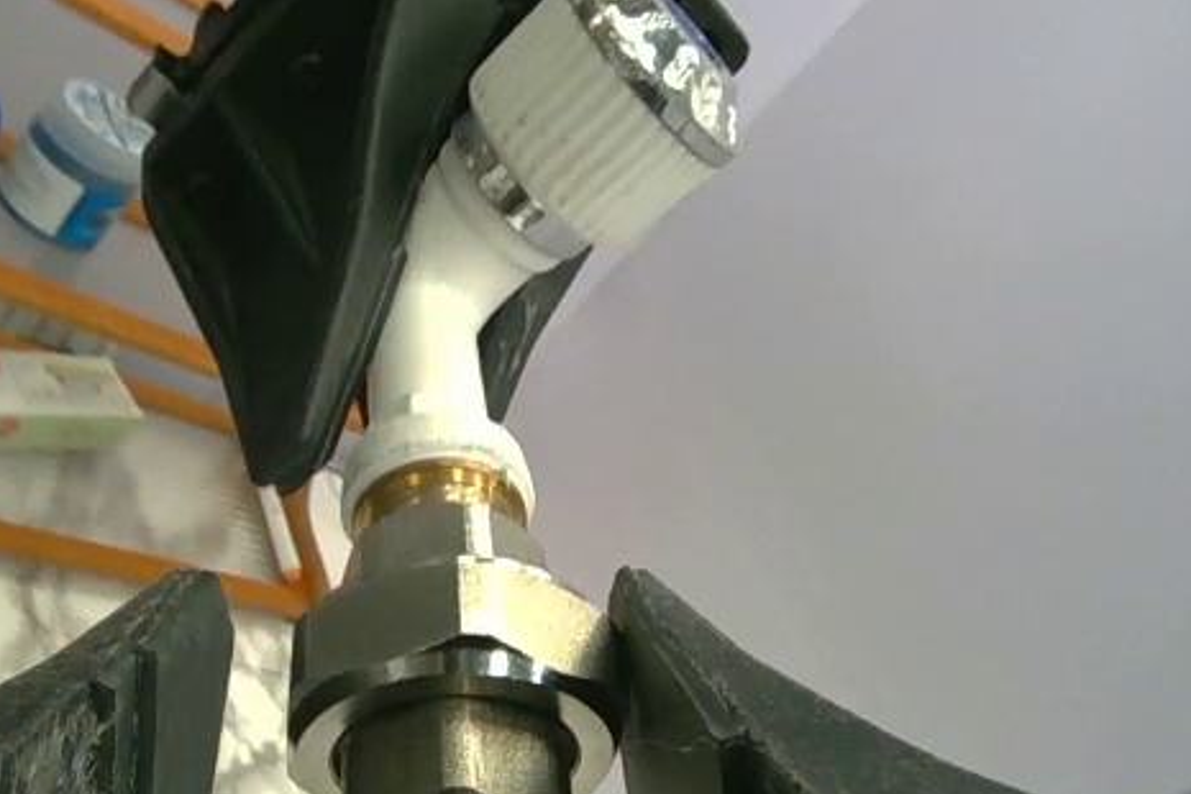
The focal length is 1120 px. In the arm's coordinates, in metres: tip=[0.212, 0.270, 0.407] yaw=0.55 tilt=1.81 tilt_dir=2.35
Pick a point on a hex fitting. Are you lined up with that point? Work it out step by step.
Hex fitting: at (457, 690)
Spot straight below the gripper: (413, 593)
Error right in the image ≈ -0.002 m
Error up in the image ≈ -0.030 m
Image right, in the arm's axes = (cos(yaw), sin(yaw)) = (cos(0.55), sin(0.55)) = (0.853, 0.523)
Image up, in the arm's axes = (-sin(yaw), cos(yaw)) = (-0.523, 0.853)
Move = error right × image right + error up × image up = -0.002 × (0.853, 0.523) + (-0.030) × (-0.523, 0.853) = (0.014, -0.027) m
Target = tip + move = (0.212, 0.270) + (0.014, -0.027) = (0.226, 0.243) m
Distance to move = √(0.014² + (-0.027)²) = 0.030 m
Lined up (within 0.02 m)? 0.030 ≥ 0.02, so no
